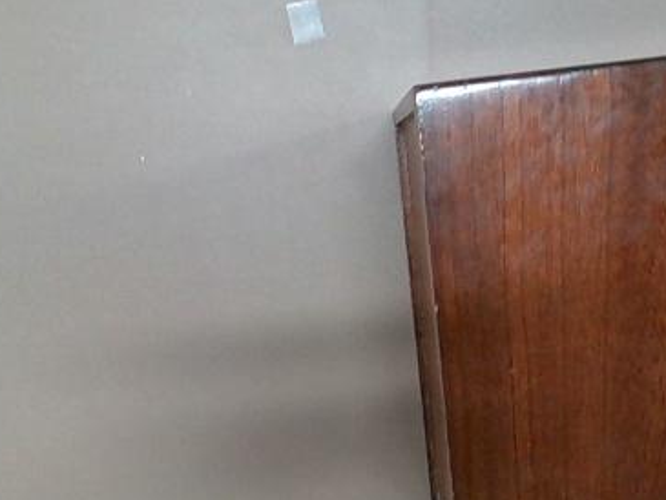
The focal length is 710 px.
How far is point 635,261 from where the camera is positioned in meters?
0.36

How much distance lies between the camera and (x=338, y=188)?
570mm

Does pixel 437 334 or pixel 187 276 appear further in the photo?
pixel 187 276

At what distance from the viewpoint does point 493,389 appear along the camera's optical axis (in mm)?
373

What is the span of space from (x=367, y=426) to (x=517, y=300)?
267 mm

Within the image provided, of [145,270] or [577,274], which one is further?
[145,270]

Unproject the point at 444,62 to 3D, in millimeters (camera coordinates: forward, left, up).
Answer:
(557, -86, 144)

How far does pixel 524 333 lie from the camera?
36.9 cm

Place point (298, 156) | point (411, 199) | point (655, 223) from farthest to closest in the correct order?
point (298, 156) → point (411, 199) → point (655, 223)

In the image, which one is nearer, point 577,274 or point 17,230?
point 577,274

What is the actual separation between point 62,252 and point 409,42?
1.068 feet

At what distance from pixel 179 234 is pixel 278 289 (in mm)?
92

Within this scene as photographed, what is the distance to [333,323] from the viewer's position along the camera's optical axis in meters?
0.58

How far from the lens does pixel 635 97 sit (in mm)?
354

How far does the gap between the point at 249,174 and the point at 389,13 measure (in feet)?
0.54

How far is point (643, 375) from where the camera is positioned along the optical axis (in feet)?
1.22

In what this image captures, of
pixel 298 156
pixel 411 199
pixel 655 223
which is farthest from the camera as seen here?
pixel 298 156

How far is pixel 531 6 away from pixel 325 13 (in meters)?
0.16

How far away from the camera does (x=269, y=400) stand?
59.3 cm

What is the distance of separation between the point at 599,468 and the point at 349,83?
33.5 cm

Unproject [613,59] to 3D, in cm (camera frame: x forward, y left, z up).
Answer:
(55.4, -21.6, 14.6)

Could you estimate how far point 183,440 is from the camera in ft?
1.97

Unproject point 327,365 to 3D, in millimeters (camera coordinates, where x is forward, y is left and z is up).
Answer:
(588, 5, -97)
